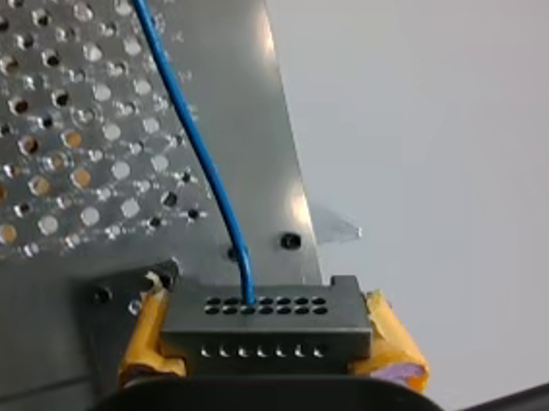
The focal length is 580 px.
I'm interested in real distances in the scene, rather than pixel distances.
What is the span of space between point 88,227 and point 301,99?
139 millimetres

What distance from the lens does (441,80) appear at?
1.183 feet

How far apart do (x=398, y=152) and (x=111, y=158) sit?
0.169m

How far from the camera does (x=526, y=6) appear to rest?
373 mm

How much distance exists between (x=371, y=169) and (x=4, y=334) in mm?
220

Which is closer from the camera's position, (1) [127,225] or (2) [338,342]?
(2) [338,342]

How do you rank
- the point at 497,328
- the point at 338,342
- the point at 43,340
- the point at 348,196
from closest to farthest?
the point at 338,342
the point at 43,340
the point at 348,196
the point at 497,328

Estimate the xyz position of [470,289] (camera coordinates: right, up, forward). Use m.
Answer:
(0.124, -0.054, 0.372)

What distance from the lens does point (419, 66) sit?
357mm

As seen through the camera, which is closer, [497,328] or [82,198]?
[82,198]

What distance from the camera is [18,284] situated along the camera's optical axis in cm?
28.3

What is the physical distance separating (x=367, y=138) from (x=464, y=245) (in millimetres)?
93

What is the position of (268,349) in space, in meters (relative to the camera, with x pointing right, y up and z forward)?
(-0.001, -0.030, 0.118)

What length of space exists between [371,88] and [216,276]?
0.145 m

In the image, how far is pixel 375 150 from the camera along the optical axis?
1.155 ft

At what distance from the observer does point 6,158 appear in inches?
11.13

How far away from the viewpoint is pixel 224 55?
308 mm

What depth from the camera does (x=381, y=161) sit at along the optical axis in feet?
1.159

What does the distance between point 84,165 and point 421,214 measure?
0.200 metres

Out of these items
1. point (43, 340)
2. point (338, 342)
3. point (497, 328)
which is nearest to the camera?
point (338, 342)

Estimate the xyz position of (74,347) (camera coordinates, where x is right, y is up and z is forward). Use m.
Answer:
(-0.101, -0.072, 0.289)

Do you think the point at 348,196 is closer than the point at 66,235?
No

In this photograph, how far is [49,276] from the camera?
0.940 ft
